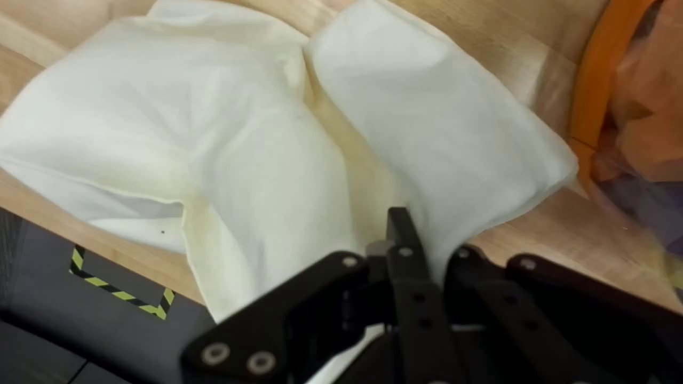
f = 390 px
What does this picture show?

A black robotic gripper is over a crumpled piece of white fabric on a wooden surface, with an orange-rimmed container at the right and a dark floor marked with yellow and black tape at the lower left.

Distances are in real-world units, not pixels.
Measure the straight-line distance from point x=346, y=205 to point x=32, y=231.

206.5 cm

Checking: how far is point x=230, y=188 from the floor seen at x=117, y=336?

217.9 cm

Tell me the distance between the camera and point x=94, y=332.

195.4 cm

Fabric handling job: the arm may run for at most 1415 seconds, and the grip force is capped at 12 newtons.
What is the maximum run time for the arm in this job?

1415 seconds

depth from camera for point x=631, y=42

24.4 cm

